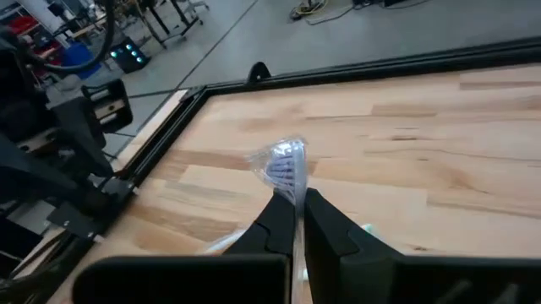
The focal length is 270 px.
I need to know which is nearer the camera, the point at 476,171 or the point at 502,256.
Going with the point at 502,256.
I'd like the distance from the camera to the point at 323,216.
Approximately 7.9 cm.
Can you tell how far the point at 292,65 is from the camera?
Roughly 258.7 cm from the viewpoint.
Find out if the point at 139,153 is farther than 100 cm from the camera
No.
quick q: the point at 137,226 under 30 cm from the cam?
No.
What's the z-distance of the point at 304,225 from the camera?
Roughly 8.8 cm from the viewpoint.
